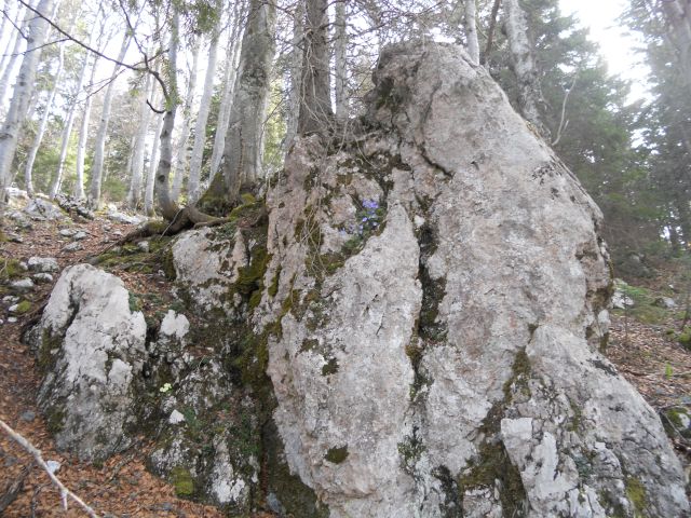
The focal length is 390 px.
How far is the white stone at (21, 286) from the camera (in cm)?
535.7
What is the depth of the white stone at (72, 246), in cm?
719.9
